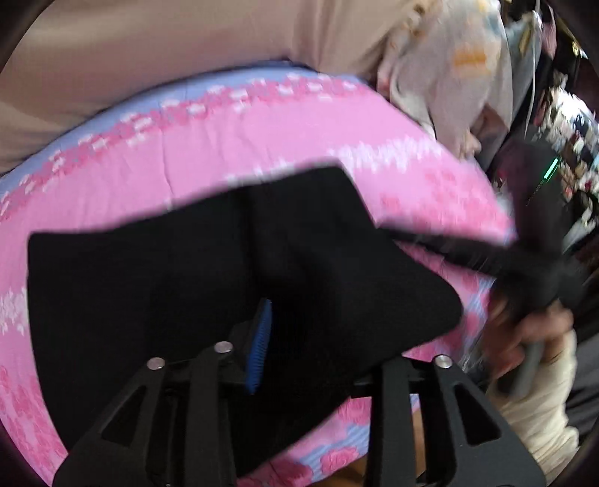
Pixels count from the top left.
Which one's nearer, pixel column 212, row 315 or pixel column 212, row 110?
pixel column 212, row 315
Which is the closer of the two, the pink floral bed at column 225, row 142 or pixel column 365, row 109? If it isn't there, say 'None'.
the pink floral bed at column 225, row 142
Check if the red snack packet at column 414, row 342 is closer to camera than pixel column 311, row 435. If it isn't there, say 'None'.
None
